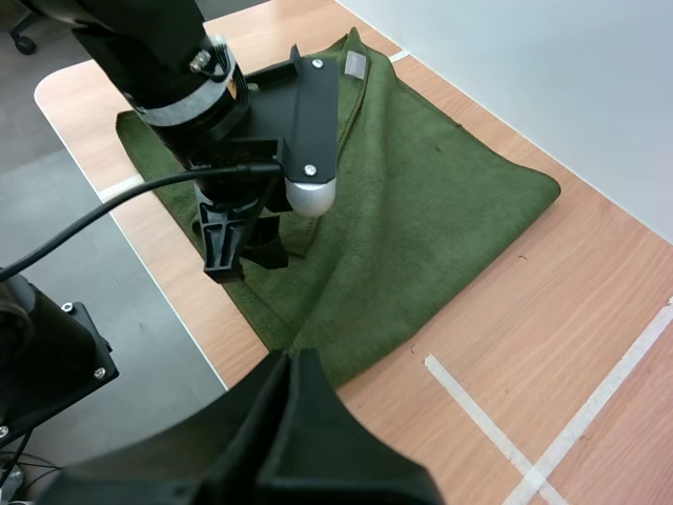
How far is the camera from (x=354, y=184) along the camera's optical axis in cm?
43.6

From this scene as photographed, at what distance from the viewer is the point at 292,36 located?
1.909ft

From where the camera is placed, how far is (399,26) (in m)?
0.573

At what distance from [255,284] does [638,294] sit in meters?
0.372

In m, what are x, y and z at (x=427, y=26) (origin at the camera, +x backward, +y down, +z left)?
(-0.536, -0.304, -0.114)

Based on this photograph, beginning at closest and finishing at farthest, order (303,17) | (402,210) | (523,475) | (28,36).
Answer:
1. (523,475)
2. (402,210)
3. (303,17)
4. (28,36)

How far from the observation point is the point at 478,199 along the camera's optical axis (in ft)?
1.435

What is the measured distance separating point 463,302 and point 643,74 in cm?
26.9

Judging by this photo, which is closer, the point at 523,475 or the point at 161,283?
the point at 523,475

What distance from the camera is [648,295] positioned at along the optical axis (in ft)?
1.304

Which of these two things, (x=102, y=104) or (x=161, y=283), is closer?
(x=161, y=283)

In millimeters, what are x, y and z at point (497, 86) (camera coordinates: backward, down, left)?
(-500, -209, -194)

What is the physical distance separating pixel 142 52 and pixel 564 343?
384 mm

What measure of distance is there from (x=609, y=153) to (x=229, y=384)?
17.67 inches

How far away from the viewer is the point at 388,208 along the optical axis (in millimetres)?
423

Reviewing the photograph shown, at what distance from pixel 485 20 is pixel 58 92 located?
1.681ft

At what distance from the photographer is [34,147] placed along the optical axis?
140.1cm

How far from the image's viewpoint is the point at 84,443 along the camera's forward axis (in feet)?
3.131

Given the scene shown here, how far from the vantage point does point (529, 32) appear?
43.5 cm

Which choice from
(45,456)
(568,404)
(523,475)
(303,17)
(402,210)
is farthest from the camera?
(45,456)

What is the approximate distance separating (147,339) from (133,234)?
0.811 m

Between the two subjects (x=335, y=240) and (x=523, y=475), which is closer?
(x=523, y=475)

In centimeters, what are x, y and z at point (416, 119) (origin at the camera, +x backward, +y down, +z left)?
(-50.0, -16.8, -9.3)
